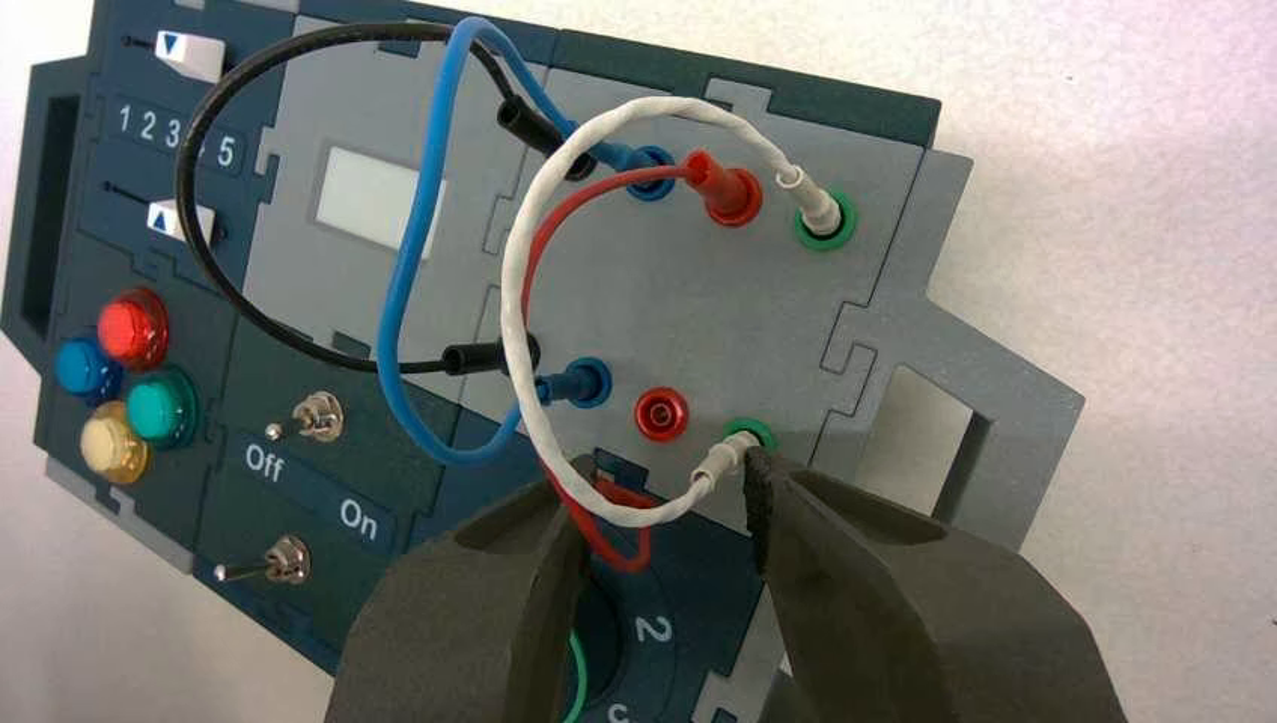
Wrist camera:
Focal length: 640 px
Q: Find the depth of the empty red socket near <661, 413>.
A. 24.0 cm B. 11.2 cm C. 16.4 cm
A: C
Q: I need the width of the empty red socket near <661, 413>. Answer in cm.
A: 1.4 cm.
